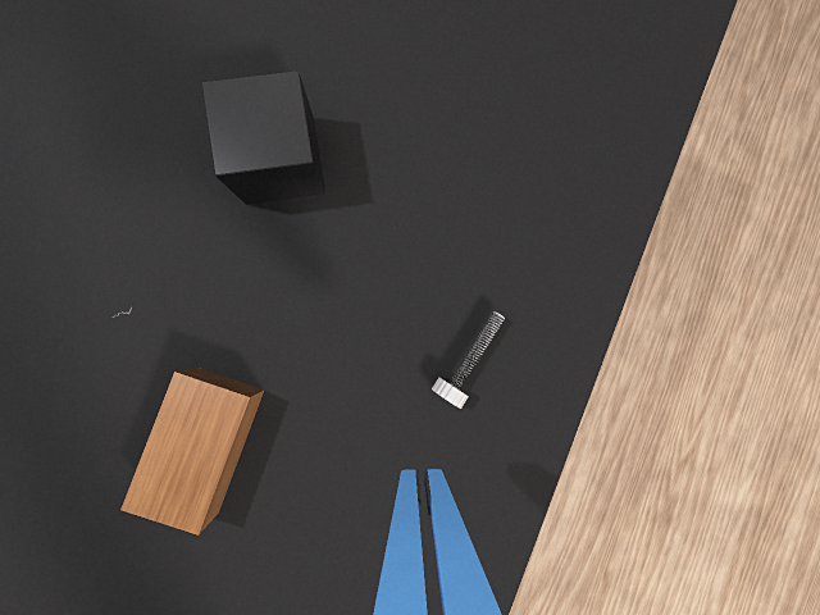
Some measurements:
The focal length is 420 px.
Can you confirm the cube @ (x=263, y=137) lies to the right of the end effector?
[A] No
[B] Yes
[A] No
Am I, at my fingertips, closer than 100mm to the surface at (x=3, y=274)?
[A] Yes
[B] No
[B] No
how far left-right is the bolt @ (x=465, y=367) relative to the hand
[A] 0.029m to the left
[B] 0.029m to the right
[B] 0.029m to the right
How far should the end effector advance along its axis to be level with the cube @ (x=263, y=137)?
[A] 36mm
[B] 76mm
[B] 76mm
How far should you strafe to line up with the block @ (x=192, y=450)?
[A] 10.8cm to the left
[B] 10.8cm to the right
[A] 10.8cm to the left
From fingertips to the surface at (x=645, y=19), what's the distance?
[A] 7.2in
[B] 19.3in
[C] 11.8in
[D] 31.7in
[C] 11.8in
